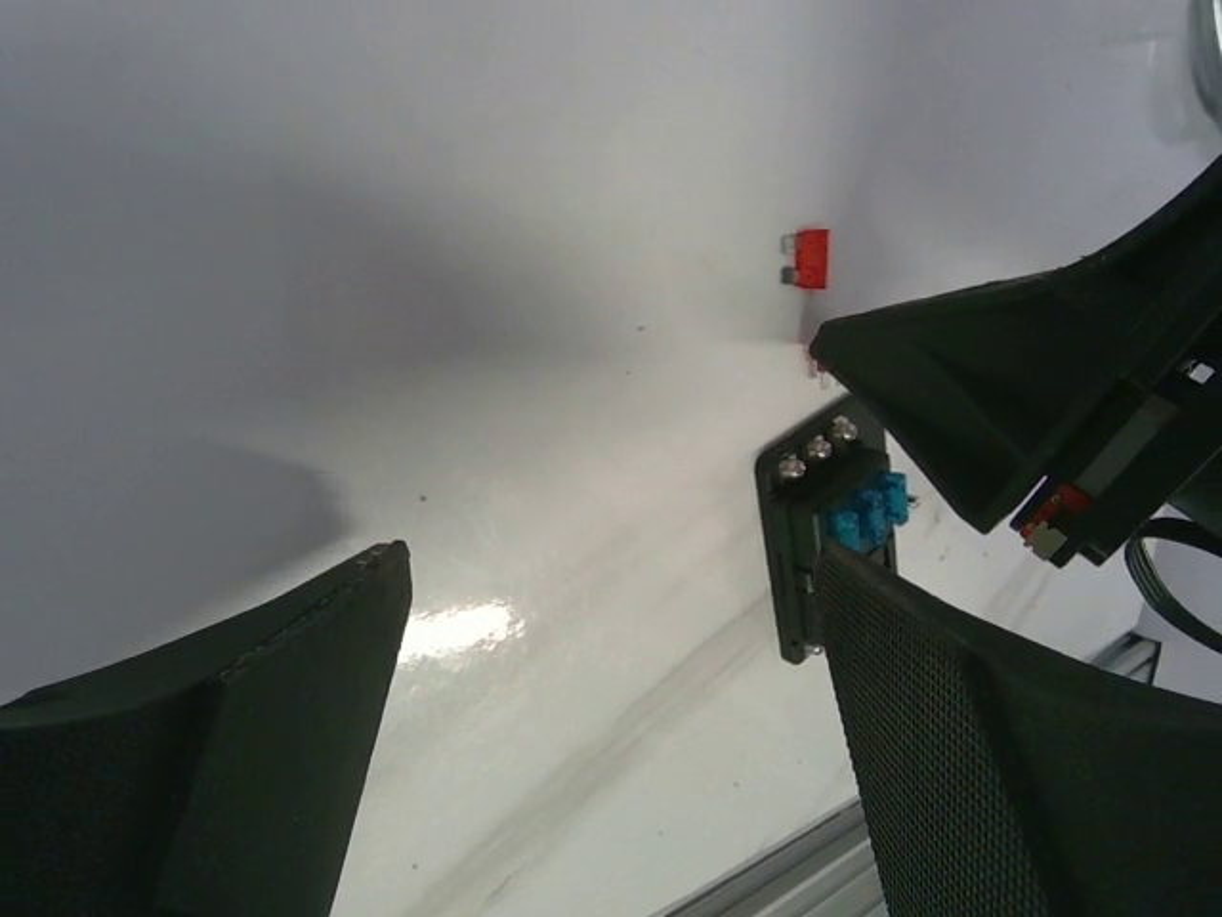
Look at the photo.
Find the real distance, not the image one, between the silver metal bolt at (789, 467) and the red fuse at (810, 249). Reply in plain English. Looks like 6.9 centimeters.
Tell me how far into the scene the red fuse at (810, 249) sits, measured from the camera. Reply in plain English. It's 23.4 centimeters away.
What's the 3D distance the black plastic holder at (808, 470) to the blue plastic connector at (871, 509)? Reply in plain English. 2.3 centimeters
